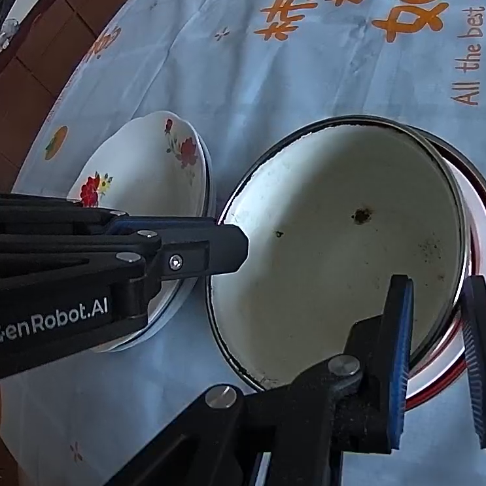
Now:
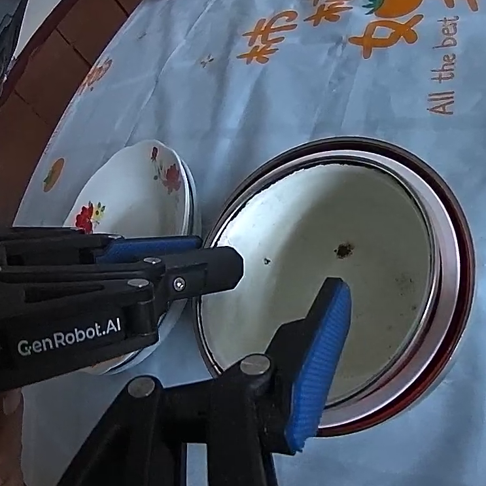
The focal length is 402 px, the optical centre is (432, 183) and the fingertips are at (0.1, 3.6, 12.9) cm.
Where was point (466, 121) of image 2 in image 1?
out of view
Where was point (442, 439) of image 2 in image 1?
[455, 427]
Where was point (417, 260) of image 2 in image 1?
[443, 227]
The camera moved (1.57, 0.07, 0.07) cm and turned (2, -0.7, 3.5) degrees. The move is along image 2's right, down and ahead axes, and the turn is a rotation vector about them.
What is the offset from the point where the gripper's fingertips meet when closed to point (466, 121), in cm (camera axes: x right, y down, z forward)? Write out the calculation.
Same point in image 1: out of view, so can't triangulate
Estimated depth ≈ 24.8 cm
Right of the camera = (x − centre x) × depth / focal length = (466 − 432) × 24.8 / 402 = 2.1 cm
Down from the camera = (y − centre y) × depth / focal length = (121 − 183) × 24.8 / 402 = -3.8 cm
From the fingertips = (right, down, depth) − fingertips = (2.1, -3.8, 24.8) − (0.1, 3.6, 12.9) = (2.0, -7.4, 11.9) cm
Is that point where the fingertips would close? no
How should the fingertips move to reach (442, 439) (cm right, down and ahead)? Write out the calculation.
Same point in image 1: (455, 427)
Lens distortion: too large to triangulate
Estimated depth ≈ 16.0 cm
Right of the camera ≈ 0.5 cm
Down from the camera ≈ 11.9 cm
From the fingertips = (right, down, depth) − fingertips = (0.5, 11.9, 16.0) − (0.1, 3.6, 12.9) = (0.4, 8.3, 3.1) cm
Is that point where the fingertips would close? no
